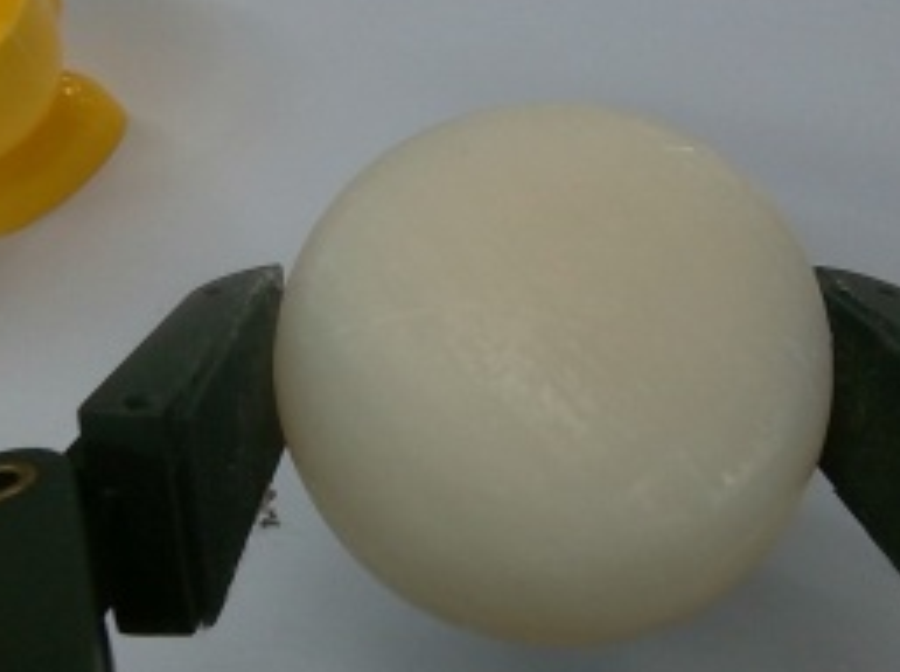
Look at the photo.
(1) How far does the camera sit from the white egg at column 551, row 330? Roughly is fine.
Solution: about 8 cm
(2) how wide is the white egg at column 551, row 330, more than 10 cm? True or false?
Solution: false
